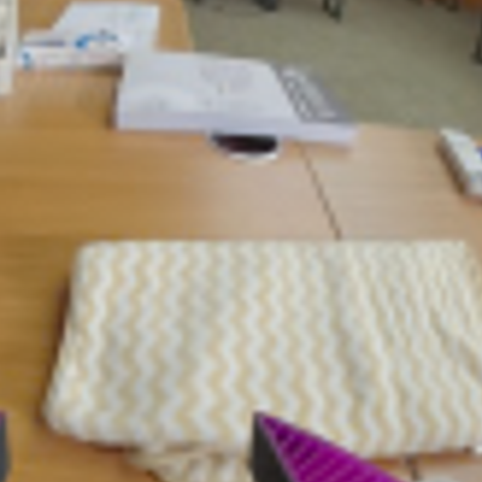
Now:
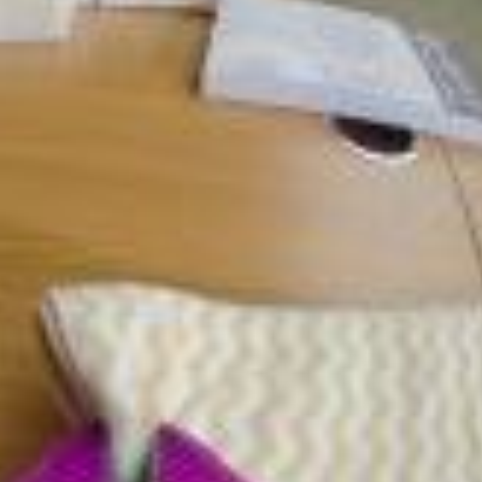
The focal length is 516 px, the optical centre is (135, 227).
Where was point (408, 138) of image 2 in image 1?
[272, 143]
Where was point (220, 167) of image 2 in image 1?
[133, 173]
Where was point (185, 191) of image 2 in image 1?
[110, 189]
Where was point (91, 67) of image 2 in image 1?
[32, 115]
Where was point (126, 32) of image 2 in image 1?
[55, 88]
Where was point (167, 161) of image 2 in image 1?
[95, 172]
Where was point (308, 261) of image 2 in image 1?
[198, 224]
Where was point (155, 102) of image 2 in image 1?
[83, 136]
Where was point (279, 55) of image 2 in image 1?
[172, 95]
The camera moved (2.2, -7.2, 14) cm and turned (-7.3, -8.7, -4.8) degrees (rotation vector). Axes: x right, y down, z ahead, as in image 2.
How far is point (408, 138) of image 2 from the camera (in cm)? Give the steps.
Same point in image 1: (272, 143)
Lens distortion: too large to triangulate
Depth ≈ 37.9 cm
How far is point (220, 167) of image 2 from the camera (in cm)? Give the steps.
Same point in image 1: (133, 173)
Lens distortion: small
Corrected for the turn = (133, 173) rotated by (7.3, 8.7, 4.8) degrees = (220, 108)
Parallax in y = 108 - 167 = -59 px
Pixels from centre = 108 - 227 = -119 px
Depth = (focal length * move down - pixels from centre * move ahead) / parallax = (516 * (-7.2) - (-119) * 14) / (-59) = (-3715.2 - (-1666)) / (-59) = -2049.2 / (-59) = 34.7 cm
